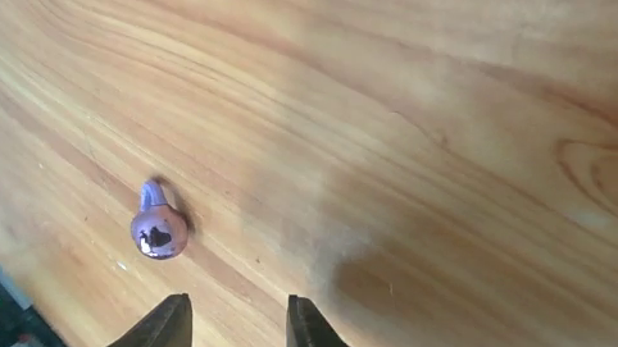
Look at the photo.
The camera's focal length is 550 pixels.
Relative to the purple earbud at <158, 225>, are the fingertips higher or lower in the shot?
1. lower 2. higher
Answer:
1.
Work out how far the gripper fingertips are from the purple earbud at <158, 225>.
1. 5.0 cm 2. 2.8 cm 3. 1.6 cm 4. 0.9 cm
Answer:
1.
